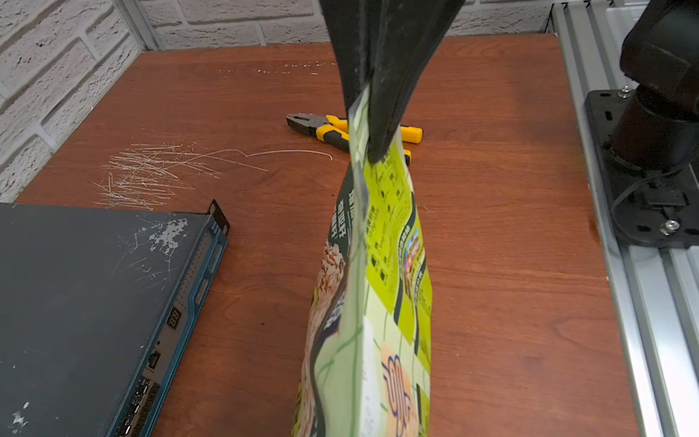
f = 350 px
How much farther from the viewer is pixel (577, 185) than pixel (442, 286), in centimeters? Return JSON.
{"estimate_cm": 5.2}

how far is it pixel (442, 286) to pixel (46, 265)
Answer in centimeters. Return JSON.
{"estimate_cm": 37.8}

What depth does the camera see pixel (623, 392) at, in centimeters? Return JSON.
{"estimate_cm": 25.4}

